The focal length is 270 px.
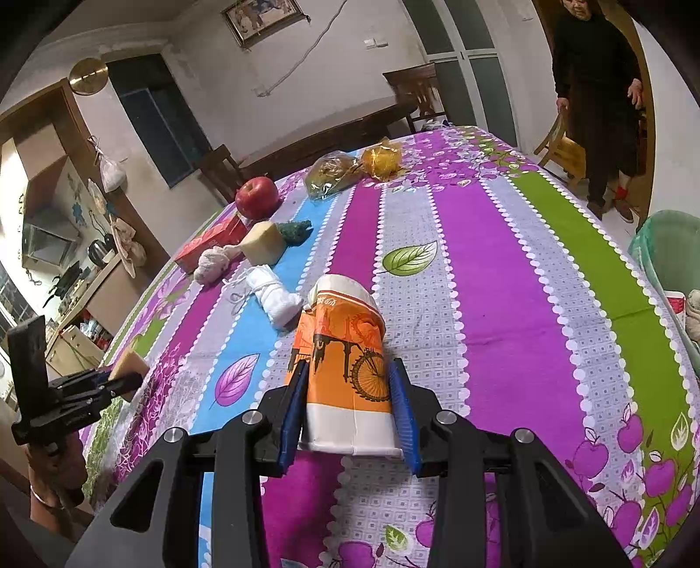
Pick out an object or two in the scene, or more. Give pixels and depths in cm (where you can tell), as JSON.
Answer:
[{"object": "flattened paper cup", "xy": [346, 367], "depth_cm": 10.9}, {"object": "tablecloth", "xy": [503, 271], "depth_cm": 16.6}, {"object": "green bin", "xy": [670, 254]}]

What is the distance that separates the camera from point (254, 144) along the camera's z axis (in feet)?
6.903

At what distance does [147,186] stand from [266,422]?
6.242ft

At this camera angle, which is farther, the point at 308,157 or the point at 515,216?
the point at 308,157

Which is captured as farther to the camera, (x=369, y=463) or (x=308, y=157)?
(x=308, y=157)

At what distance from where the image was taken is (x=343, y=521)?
0.095 m

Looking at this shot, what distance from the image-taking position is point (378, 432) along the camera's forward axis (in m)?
0.095

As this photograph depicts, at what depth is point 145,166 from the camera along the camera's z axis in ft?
4.040

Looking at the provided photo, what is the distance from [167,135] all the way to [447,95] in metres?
2.328

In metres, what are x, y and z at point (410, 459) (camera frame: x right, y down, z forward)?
(0.018, 0.048, 0.067)

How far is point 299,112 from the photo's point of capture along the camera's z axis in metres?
1.887

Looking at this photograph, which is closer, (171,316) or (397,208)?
(397,208)

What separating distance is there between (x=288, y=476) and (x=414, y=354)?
3.94 inches

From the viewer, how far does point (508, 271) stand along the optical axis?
0.164 metres

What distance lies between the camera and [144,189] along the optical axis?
4.045 ft

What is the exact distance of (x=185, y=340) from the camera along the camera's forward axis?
265 millimetres

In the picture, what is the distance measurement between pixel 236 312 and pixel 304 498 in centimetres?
19.7

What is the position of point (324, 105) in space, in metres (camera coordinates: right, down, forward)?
(-0.211, -1.615, 1.834)
